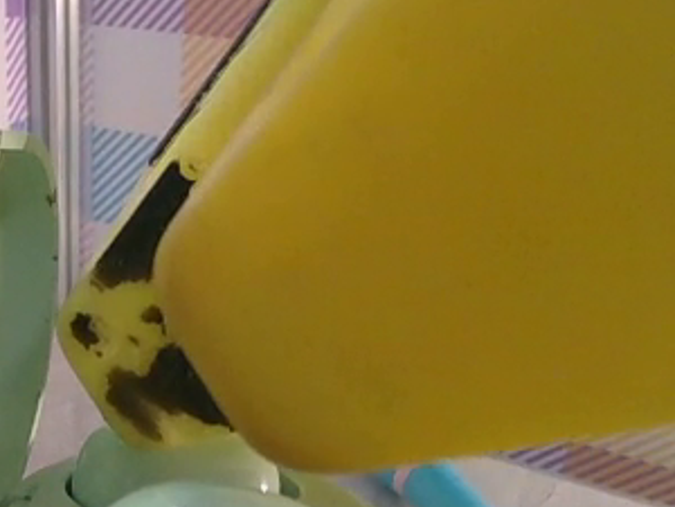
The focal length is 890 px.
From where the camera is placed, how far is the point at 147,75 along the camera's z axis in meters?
0.75

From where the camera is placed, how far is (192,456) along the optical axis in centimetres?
7.7

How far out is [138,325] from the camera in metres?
0.07

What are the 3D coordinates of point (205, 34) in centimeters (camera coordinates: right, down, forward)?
(-10.8, -17.6, 72.0)

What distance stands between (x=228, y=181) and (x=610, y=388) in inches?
0.81

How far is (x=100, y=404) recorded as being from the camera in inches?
2.95

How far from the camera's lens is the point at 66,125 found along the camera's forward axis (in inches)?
29.98

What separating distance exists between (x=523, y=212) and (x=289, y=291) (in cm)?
1.2

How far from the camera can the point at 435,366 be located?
4.4cm

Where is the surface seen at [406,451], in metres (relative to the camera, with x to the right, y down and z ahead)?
(0.003, 0.010, 0.047)

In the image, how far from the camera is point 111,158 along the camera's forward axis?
78.4cm

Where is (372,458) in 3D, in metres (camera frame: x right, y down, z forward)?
(0.002, 0.011, 0.048)

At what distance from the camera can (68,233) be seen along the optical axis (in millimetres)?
799

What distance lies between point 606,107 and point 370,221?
0.036 ft

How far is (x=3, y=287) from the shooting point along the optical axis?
0.282ft
